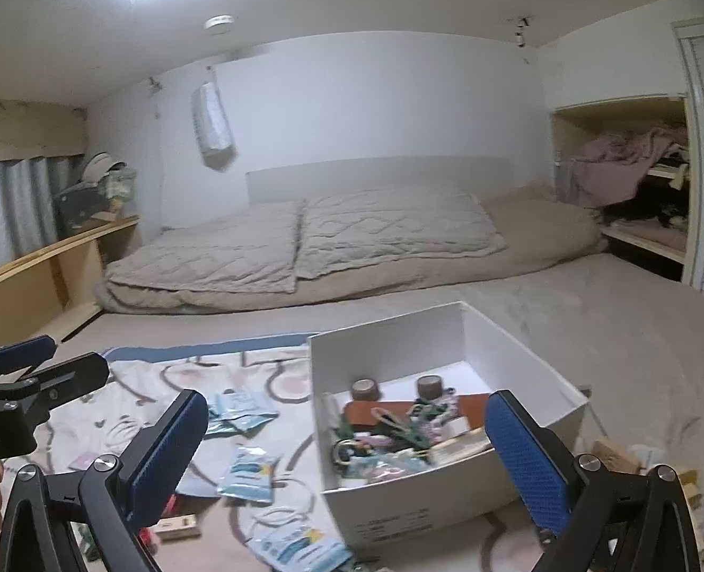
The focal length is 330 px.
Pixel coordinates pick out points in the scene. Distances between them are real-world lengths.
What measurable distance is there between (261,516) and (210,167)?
1301 millimetres

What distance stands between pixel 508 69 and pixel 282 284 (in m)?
1.362

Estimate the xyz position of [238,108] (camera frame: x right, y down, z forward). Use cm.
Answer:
(-46.2, -73.5, 115.2)

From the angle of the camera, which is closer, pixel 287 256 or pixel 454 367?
pixel 454 367

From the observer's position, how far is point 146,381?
566 millimetres

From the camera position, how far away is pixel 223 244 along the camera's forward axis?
40.95 inches

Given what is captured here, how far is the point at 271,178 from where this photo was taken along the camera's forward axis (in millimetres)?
1259

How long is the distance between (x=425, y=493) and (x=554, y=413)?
0.181 m

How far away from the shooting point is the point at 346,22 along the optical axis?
3.220ft

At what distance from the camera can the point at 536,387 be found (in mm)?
333

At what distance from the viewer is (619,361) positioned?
468 millimetres

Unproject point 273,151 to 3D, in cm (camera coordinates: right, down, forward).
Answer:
(-31.7, -54.8, 122.4)

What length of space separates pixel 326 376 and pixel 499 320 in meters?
0.442

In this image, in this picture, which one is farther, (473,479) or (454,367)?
(454,367)

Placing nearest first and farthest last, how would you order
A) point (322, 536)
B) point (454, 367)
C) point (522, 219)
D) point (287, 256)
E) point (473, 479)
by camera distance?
point (473, 479), point (322, 536), point (454, 367), point (287, 256), point (522, 219)

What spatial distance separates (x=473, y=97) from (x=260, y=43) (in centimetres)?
93.3

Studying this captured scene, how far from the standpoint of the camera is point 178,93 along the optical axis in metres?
1.096

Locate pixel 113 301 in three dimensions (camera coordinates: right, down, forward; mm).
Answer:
(-850, 48, 943)

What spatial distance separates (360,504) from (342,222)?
909 millimetres

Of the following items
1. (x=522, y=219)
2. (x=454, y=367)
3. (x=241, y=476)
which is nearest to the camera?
(x=241, y=476)

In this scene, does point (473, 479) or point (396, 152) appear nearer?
point (473, 479)

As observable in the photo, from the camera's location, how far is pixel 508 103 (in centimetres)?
118.4

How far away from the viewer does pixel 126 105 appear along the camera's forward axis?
42.49 inches
